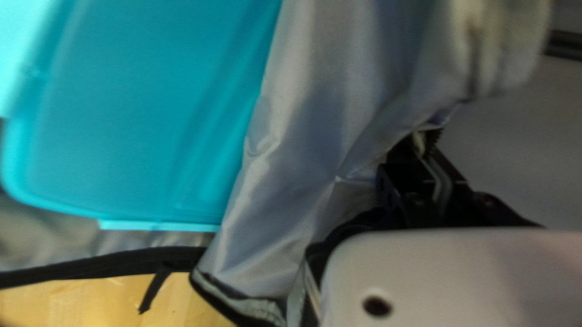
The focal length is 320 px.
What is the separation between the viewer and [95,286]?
28.2 centimetres

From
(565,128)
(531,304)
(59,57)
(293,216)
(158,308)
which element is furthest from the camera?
(565,128)

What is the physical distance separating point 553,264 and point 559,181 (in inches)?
27.62

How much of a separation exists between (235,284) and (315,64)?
13.4cm

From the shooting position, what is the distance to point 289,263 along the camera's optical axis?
0.189m

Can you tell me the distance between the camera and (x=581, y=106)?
0.590m

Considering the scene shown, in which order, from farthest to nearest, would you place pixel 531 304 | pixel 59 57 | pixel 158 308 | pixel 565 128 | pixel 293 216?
pixel 565 128 > pixel 158 308 > pixel 293 216 > pixel 59 57 > pixel 531 304

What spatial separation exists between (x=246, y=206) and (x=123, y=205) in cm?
7.5

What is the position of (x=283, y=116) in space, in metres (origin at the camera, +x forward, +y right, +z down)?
(0.169, 0.000, -0.023)

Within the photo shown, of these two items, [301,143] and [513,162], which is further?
[513,162]

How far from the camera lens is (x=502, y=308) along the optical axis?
0.208ft

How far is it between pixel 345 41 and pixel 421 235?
0.345 ft

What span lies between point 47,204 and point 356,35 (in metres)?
0.179

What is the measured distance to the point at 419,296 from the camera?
2.76 inches

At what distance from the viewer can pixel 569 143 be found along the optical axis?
0.597 metres

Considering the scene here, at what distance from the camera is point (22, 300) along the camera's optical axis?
0.244 metres

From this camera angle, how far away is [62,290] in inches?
10.34

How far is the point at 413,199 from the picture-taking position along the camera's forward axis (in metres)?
0.122

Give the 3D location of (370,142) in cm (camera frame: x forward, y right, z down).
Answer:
(16.4, 4.4, -0.8)

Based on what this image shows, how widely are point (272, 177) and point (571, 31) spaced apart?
712 mm

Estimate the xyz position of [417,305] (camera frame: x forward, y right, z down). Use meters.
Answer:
(0.068, 0.028, 0.031)

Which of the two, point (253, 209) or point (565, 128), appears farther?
point (565, 128)

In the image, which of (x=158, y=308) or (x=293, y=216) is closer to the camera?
(x=293, y=216)
